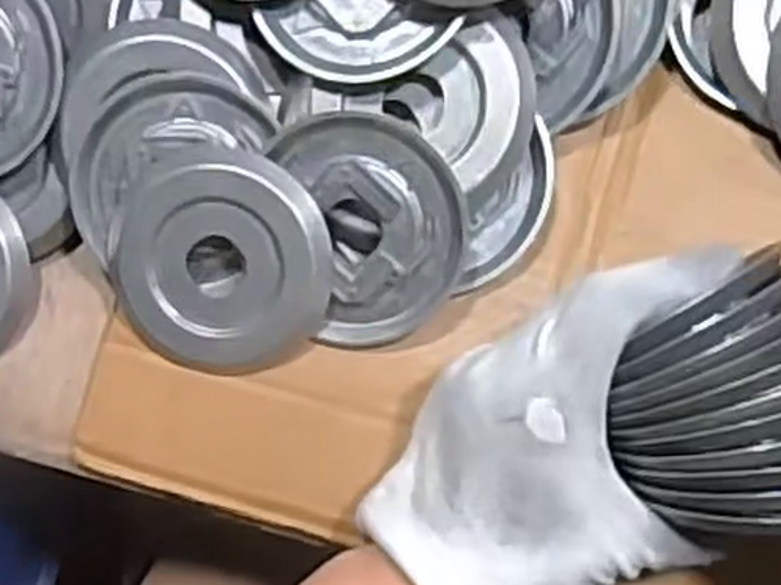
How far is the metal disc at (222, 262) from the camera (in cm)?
40.5
